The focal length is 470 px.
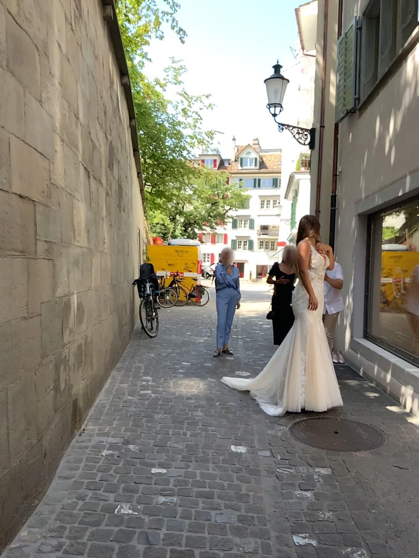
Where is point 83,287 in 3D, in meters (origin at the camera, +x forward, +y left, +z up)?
(3.74, 1.02, -0.08)

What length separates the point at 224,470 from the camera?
2941 mm

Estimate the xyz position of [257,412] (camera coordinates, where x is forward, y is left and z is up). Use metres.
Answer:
(4.18, -0.42, -1.20)

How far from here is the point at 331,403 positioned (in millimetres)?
4121

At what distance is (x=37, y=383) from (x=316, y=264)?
2609mm

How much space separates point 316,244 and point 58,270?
230 centimetres

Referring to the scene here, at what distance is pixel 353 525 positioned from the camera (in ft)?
7.81

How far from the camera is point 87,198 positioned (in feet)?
13.0

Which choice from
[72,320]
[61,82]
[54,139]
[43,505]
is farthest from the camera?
[72,320]

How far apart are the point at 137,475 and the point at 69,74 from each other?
9.06 ft

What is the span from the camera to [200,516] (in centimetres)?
242

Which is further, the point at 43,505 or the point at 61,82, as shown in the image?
the point at 61,82

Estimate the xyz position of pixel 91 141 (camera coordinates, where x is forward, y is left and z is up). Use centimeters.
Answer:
(427, 108, 124)

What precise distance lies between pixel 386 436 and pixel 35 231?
9.59 feet

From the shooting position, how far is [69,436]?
127 inches

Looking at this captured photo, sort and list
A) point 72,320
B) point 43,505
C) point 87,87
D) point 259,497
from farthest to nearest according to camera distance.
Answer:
point 87,87 > point 72,320 > point 259,497 > point 43,505

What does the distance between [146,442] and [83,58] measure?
3133 millimetres

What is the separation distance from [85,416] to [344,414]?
221 centimetres

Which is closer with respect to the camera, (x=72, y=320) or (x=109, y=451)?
(x=109, y=451)

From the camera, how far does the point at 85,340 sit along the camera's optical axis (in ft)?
12.5

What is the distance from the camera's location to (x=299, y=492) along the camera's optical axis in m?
2.70

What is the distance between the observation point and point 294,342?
4.40 m
